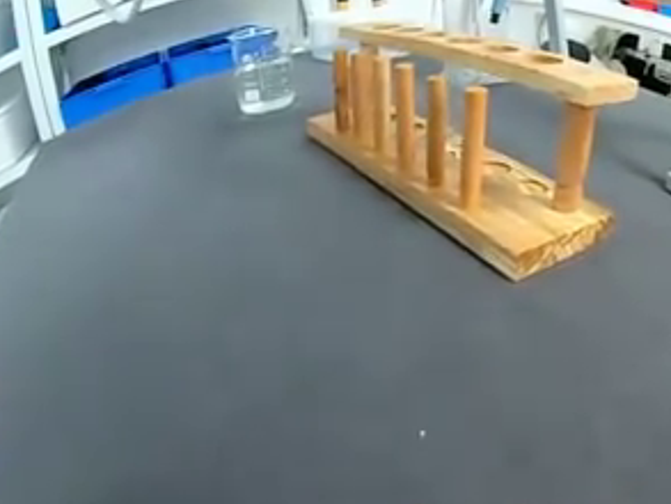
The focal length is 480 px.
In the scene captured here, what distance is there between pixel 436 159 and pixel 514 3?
248.8cm

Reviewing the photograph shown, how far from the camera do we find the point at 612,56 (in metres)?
2.79

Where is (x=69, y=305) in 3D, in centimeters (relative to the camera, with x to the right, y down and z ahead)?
(-15.7, 2.2, 25.0)

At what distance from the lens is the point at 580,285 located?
191 mm

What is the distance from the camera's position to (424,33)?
0.28 m

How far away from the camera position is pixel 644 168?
0.28 m

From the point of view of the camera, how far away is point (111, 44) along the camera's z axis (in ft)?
6.52

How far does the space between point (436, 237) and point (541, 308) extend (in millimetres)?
70

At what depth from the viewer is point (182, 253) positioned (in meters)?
0.27

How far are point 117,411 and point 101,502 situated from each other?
0.136 feet

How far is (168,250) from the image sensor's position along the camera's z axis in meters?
0.27

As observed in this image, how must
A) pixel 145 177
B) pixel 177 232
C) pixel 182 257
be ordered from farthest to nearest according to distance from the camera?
pixel 145 177 → pixel 177 232 → pixel 182 257

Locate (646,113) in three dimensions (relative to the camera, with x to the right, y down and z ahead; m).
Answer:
(0.287, -0.150, 0.387)

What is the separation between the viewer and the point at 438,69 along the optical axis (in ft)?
1.81

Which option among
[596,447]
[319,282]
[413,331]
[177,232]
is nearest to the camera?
[596,447]

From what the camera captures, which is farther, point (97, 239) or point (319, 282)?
point (97, 239)

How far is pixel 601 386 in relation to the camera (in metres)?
0.14

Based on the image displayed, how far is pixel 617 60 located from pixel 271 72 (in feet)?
10.50

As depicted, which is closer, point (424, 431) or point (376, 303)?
point (424, 431)

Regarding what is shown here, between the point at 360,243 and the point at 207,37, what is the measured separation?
2261 millimetres

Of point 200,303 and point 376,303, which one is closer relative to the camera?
point 376,303

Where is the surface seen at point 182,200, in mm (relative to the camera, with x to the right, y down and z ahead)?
(-110, -39, 331)

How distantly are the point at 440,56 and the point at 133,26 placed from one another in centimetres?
227.2
